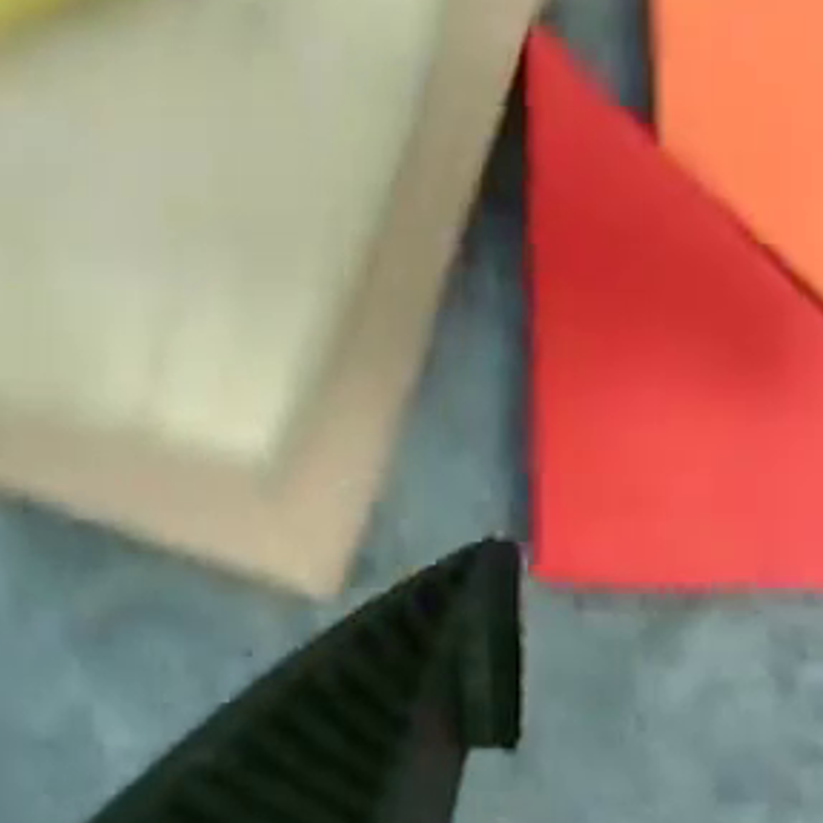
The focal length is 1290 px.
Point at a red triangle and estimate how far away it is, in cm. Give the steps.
Position in the image: (724, 443)
Edge pixels: (544, 578), (815, 306)
Size in pixels = sqrt((815 - 544)^2 + (578 - 306)^2) = 384 px
Physical size ≈ 4.7 cm
Depth = focal length * physical size / size in pixels = 1290 * 4.7 / 384 = 15.8 cm
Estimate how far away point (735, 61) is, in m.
0.153
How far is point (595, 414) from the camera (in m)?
0.157
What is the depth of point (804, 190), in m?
0.155
